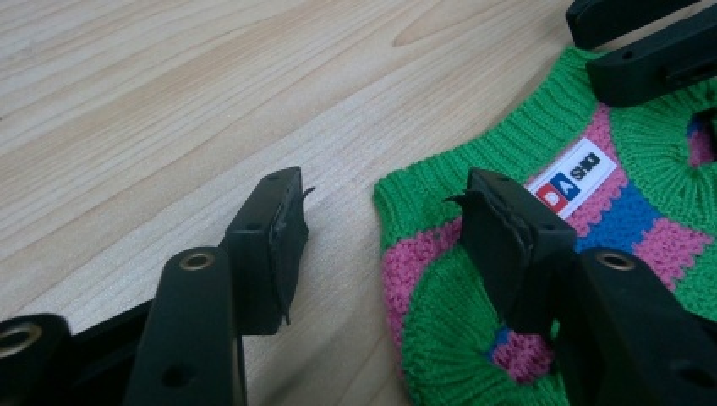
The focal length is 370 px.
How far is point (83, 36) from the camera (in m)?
0.134
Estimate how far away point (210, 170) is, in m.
0.115
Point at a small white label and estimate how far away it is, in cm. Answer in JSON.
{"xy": [563, 186], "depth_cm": 11.4}
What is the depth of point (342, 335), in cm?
9.8
